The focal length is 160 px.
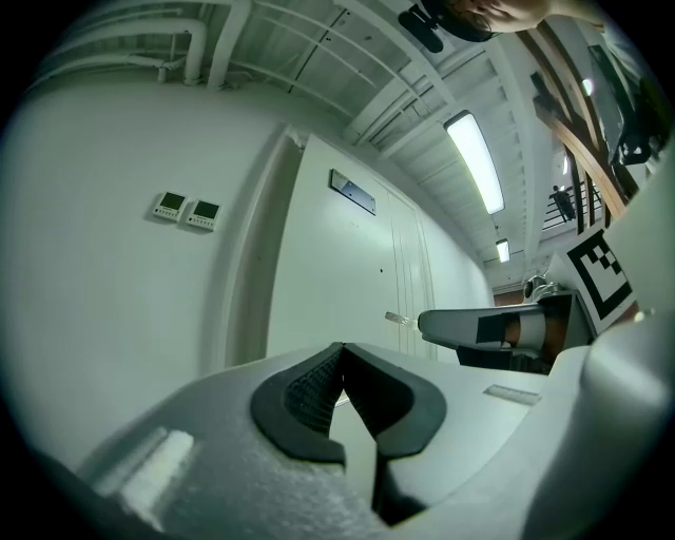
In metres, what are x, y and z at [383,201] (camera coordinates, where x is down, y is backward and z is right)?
(-0.350, -0.819, 0.242)

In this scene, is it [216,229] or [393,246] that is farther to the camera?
[393,246]

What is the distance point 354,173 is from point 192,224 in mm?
691

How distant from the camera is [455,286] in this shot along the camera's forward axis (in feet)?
4.263

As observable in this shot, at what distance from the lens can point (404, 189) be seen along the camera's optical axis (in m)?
1.182

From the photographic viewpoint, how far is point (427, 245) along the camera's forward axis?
1.082m

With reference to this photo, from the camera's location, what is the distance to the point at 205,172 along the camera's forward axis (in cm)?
36.4

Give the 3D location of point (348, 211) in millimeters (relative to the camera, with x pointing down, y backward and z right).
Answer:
(-213, -600, 37)

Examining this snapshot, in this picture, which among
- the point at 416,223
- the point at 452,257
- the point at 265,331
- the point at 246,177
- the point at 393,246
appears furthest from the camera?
the point at 452,257

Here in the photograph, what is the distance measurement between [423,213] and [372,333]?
1169 millimetres

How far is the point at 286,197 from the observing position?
0.510m

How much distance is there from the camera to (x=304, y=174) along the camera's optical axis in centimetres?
49.8

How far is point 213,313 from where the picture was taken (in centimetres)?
31.7

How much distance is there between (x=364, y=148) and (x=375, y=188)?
18.35 inches

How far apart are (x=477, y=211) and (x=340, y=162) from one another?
84.65 inches

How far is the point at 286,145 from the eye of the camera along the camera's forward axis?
565 millimetres

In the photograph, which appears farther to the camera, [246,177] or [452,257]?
[452,257]

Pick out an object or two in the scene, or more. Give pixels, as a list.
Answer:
- handle (397, 317)
